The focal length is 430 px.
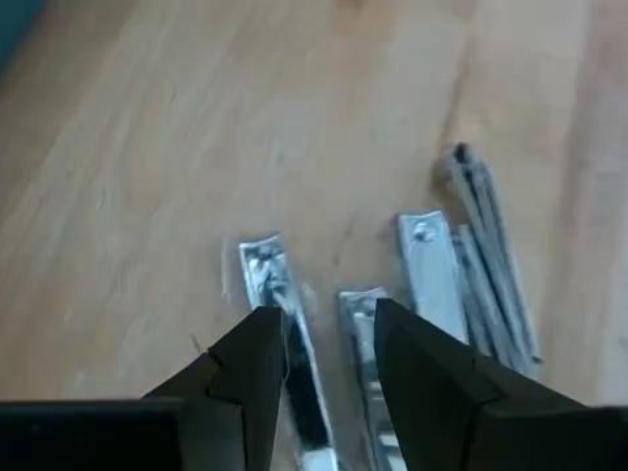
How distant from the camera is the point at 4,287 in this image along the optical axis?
13.7cm

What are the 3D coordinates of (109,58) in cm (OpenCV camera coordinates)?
(-8.6, -7.4, 17.1)

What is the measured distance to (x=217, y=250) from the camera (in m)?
0.149

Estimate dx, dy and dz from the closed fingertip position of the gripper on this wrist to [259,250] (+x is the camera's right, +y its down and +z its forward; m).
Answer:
(-0.022, -0.015, 0.033)

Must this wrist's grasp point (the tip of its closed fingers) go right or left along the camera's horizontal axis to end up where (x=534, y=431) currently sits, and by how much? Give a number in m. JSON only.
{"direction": "right", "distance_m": 0.021}

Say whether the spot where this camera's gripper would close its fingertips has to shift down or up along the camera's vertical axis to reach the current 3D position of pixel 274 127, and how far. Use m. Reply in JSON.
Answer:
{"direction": "up", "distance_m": 0.063}

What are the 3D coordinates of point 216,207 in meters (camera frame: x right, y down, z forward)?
(-0.036, -0.010, 0.155)

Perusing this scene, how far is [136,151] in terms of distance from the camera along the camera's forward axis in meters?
0.159

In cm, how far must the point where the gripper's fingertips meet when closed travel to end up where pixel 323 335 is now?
3.5

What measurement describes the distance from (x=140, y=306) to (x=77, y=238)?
34 mm

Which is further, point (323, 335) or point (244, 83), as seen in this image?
point (244, 83)

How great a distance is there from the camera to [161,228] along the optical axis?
0.150 meters

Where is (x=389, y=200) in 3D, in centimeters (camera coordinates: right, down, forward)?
(2.8, -1.3, 16.1)

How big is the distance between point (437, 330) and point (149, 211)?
110 millimetres

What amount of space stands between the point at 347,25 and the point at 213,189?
97mm

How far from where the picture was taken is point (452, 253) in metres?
0.145

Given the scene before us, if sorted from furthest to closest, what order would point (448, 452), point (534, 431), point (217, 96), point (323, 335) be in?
point (217, 96)
point (323, 335)
point (448, 452)
point (534, 431)

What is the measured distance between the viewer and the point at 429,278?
14.2 cm

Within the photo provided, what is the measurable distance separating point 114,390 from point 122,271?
0.129 ft

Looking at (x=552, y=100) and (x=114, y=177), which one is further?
(x=552, y=100)

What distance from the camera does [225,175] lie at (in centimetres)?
15.9

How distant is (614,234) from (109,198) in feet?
0.622

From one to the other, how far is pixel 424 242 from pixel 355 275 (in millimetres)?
26

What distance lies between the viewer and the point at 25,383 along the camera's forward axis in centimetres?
12.9

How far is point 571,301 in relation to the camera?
0.155 m

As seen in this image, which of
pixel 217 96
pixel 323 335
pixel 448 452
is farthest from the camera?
pixel 217 96

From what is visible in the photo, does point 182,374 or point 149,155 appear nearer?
point 182,374
